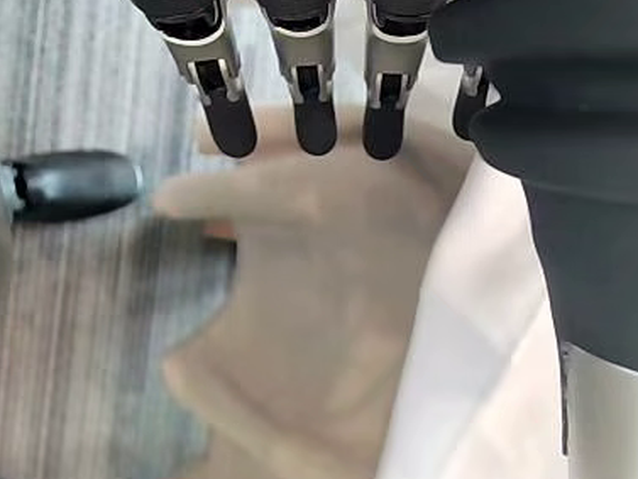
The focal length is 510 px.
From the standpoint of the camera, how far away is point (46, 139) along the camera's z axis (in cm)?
56.2

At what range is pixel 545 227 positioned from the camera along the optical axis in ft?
0.213

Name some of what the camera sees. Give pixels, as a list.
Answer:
- beige bed skirt [297, 319]

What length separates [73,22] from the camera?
22.12 inches

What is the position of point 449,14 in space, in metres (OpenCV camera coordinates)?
(0.016, -0.028, 0.064)

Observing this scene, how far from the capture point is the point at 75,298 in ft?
1.977

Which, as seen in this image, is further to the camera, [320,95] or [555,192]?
[320,95]

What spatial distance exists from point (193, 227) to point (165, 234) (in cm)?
3.4

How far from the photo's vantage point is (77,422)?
60.1 cm

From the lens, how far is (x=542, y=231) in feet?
0.217

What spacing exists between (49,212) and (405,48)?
49.6 centimetres

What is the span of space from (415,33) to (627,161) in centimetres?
9.4

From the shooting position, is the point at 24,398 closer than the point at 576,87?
No

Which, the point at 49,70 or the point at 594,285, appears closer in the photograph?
the point at 594,285

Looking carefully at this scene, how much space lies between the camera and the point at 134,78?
1.890ft

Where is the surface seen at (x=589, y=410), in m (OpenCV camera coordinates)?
(0.037, 0.023, 0.066)

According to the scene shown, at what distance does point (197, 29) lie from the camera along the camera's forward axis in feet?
0.438
